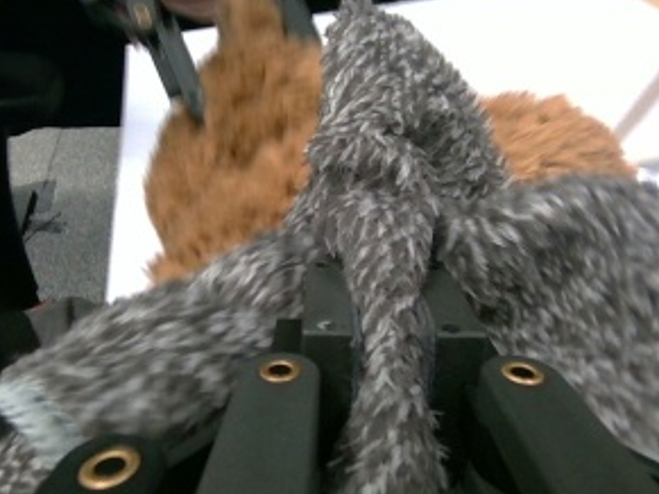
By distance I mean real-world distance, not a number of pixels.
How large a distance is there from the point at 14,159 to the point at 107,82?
0.587 m

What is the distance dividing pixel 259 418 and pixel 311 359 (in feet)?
0.055

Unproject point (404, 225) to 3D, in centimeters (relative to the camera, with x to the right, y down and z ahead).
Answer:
(1.4, -0.4, 9.1)

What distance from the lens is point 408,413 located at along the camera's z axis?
0.070 metres

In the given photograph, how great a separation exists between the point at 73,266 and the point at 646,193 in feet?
4.340

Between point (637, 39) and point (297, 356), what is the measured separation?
510mm

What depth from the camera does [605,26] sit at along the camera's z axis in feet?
1.534

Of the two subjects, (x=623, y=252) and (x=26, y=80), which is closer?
(x=623, y=252)

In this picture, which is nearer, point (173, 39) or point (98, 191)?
point (173, 39)

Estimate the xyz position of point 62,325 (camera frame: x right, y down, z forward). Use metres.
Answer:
(-0.204, 0.060, 0.369)

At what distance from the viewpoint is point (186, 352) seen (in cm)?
8.4

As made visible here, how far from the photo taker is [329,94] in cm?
12.2

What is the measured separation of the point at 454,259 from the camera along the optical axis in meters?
0.098

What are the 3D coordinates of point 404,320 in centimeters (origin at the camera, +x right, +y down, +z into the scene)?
(1.2, 1.2, 8.0)

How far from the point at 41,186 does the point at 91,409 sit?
160.5 centimetres

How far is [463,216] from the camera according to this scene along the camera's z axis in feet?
0.333

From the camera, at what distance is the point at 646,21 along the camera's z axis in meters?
0.470

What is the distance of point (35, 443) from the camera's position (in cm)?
6.9

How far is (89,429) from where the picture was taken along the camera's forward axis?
0.070 meters

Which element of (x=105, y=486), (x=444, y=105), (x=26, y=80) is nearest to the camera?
(x=105, y=486)

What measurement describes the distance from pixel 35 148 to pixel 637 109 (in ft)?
5.685

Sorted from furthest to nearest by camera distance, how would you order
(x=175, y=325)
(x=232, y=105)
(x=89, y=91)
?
(x=89, y=91) → (x=232, y=105) → (x=175, y=325)

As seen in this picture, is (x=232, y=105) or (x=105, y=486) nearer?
(x=105, y=486)
